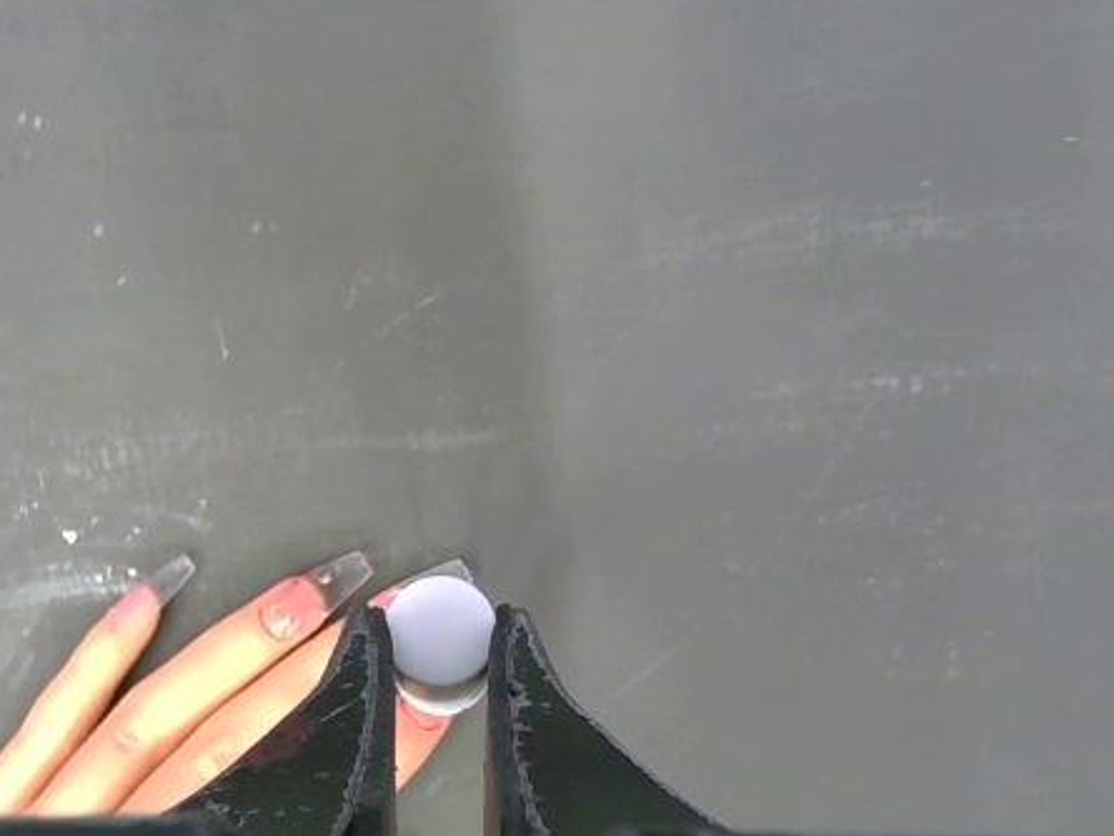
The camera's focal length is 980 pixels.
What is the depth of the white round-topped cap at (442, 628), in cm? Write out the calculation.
Actual size ≈ 1.5 cm
Edges: (432, 576), (453, 684)
Apparent size = √((453 − 432)² + (684 − 576)²) = 110 px
Depth = focal length × actual size ÷ apparent size = 980 × 1.5 ÷ 110 = 13.4 cm
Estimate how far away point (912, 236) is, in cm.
17.1
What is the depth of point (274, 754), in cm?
9.1
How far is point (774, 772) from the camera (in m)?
0.193
